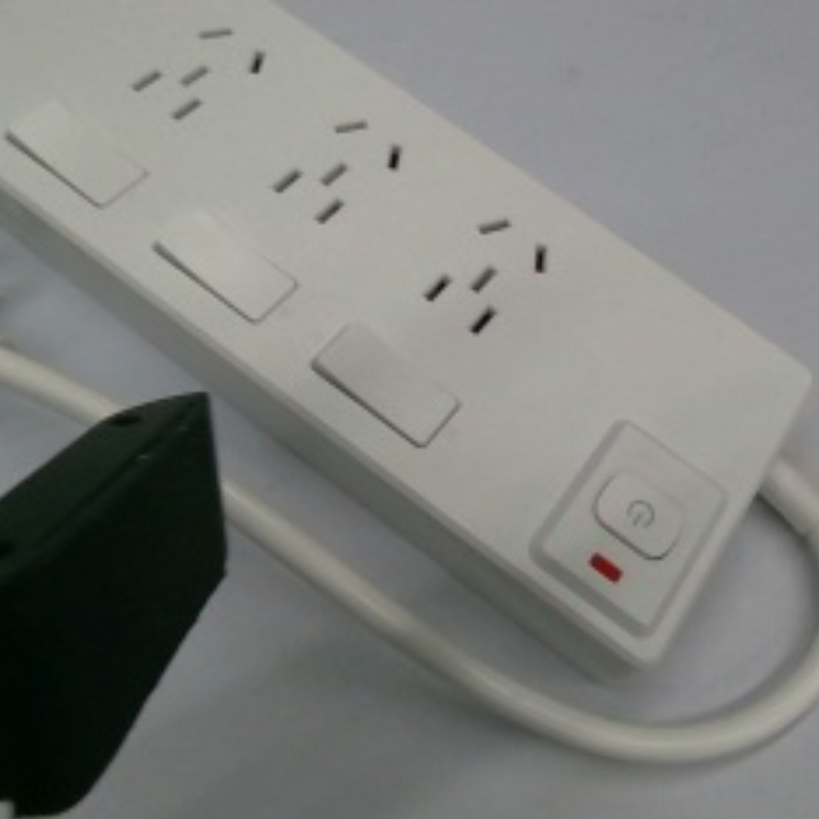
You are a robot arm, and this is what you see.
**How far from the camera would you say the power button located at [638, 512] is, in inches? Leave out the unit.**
6.1

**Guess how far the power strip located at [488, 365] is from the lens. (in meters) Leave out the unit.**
0.165

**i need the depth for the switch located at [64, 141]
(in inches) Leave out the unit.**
6.6

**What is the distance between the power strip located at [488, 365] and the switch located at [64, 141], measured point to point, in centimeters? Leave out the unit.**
10.8

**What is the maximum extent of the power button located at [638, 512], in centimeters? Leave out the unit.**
1.8

